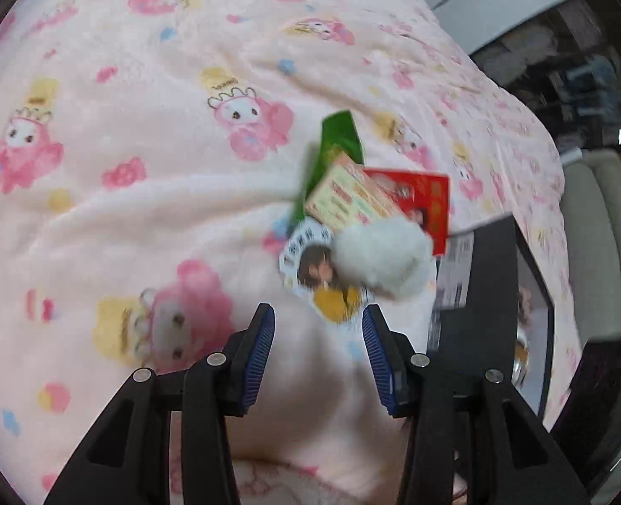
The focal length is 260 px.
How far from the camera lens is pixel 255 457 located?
132 millimetres

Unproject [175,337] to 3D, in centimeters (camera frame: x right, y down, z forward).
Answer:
(-7.8, 5.0, 12.9)

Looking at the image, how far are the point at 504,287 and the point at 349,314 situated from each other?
15.8 centimetres

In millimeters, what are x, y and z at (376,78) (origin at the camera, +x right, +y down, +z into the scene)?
(86, -230, 277)

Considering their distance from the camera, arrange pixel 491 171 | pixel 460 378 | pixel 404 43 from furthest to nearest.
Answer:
pixel 491 171 > pixel 404 43 > pixel 460 378

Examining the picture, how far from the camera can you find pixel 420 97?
1.084ft

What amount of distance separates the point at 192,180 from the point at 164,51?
0.130m

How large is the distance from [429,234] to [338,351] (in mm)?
143

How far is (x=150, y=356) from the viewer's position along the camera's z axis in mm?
119

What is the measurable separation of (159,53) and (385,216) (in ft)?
0.783

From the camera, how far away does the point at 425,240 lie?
189 millimetres

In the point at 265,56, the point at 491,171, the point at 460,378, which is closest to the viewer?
the point at 460,378

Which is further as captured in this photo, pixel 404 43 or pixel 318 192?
pixel 404 43

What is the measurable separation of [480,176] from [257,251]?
426 millimetres

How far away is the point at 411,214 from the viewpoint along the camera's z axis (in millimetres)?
218

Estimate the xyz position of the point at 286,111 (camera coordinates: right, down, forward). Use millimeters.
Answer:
(-22, -127, 207)

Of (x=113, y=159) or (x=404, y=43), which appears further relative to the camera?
(x=404, y=43)

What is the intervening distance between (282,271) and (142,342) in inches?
4.09

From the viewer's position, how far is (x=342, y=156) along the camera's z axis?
180mm

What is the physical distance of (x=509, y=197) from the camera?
17.38 inches

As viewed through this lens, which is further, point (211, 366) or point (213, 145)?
point (213, 145)

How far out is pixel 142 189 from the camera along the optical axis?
0.437 ft

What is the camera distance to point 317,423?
15.2 cm
